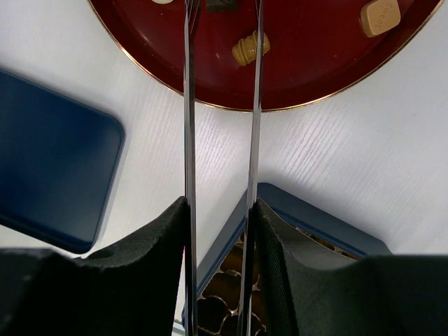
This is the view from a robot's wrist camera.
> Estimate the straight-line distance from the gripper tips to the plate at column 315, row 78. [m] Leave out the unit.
0.160
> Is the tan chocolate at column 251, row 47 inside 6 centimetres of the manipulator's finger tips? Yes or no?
no
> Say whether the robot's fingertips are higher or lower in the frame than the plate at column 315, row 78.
lower
